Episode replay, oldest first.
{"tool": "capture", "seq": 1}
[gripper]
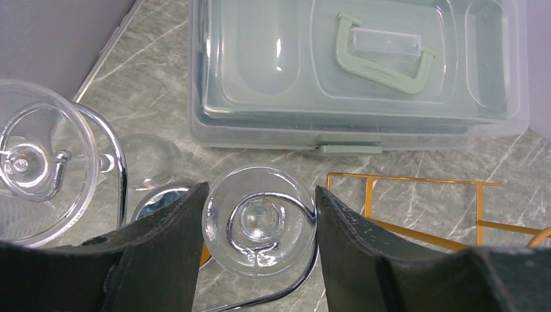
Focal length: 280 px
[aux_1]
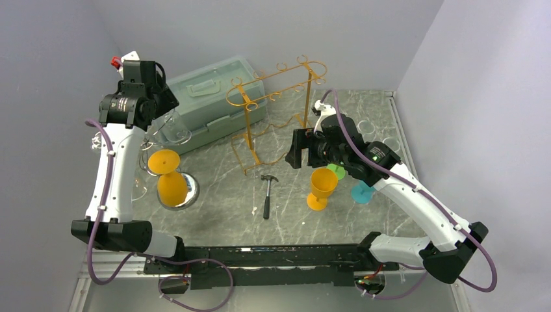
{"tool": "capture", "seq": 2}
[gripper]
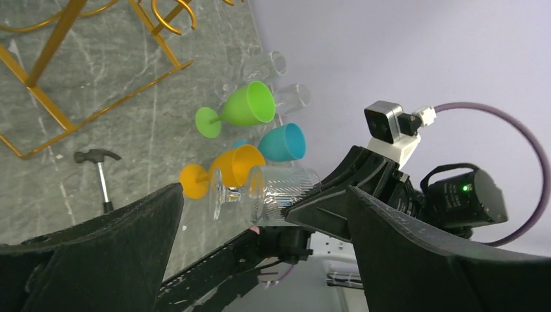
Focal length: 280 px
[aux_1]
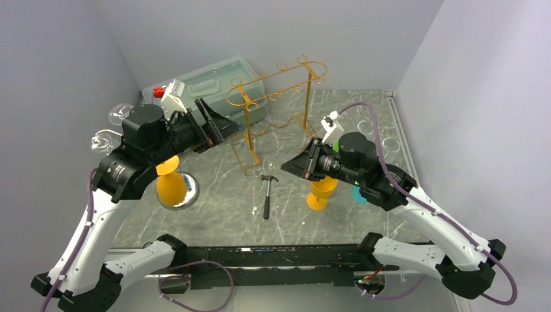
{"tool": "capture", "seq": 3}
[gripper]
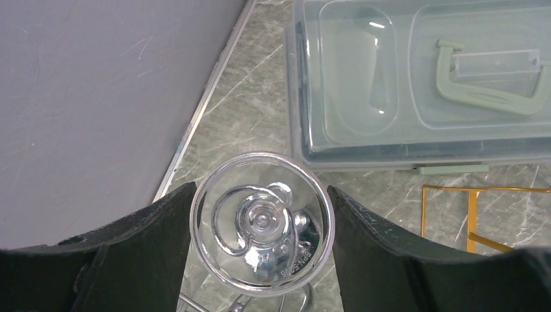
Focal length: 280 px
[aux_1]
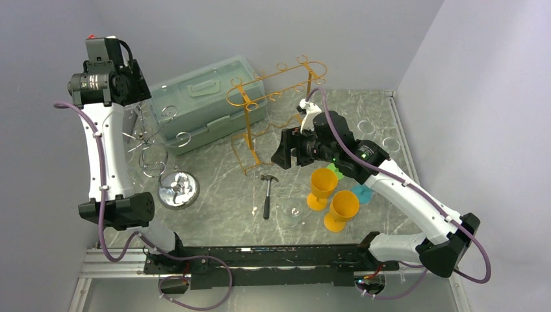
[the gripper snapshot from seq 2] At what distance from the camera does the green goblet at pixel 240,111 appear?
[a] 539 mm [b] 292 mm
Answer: a
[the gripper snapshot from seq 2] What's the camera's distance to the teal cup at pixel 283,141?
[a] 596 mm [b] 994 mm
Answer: a
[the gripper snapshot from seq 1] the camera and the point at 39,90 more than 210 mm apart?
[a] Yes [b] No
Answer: b
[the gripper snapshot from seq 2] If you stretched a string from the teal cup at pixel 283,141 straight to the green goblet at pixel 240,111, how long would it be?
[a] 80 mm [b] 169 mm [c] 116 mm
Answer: c
